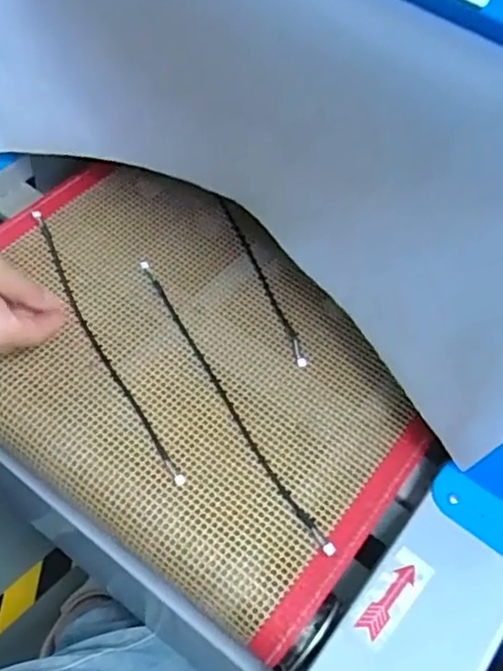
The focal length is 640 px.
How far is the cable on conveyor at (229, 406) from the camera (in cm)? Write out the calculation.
Endpoints: (140, 267), (329, 556)
Physical span ≈ 26.1 cm
Span in pixels = √((329 − 140)² + (556 − 267)²) = 345 px
Depth = focal length × physical span ÷ span in pixels = 640 × 26.1 ÷ 345 = 48.4 cm
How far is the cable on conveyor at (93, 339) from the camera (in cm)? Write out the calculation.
Endpoints: (32, 217), (179, 487)
Physical span ≈ 24.1 cm
Span in pixels = √((179 − 32)² + (487 − 217)²) = 307 px
Depth = focal length × physical span ÷ span in pixels = 640 × 24.1 ÷ 307 = 50.2 cm
